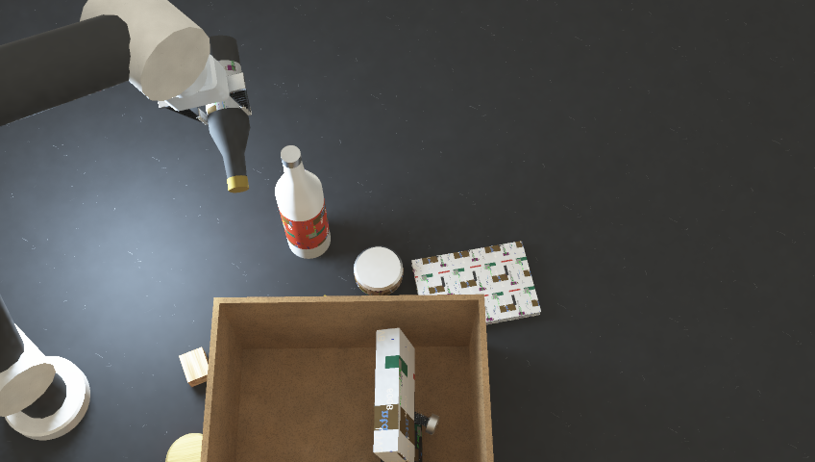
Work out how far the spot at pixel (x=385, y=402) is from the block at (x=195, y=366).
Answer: 0.36 m
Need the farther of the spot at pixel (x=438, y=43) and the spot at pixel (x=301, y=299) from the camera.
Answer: The spot at pixel (x=438, y=43)
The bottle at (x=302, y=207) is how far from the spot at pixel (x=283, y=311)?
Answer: 0.17 m
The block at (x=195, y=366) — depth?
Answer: 1.48 m
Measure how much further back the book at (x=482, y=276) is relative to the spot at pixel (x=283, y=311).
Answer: 0.21 m
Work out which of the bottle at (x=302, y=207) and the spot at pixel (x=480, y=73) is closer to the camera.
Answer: The bottle at (x=302, y=207)
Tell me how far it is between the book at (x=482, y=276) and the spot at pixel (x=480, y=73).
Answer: 0.44 m
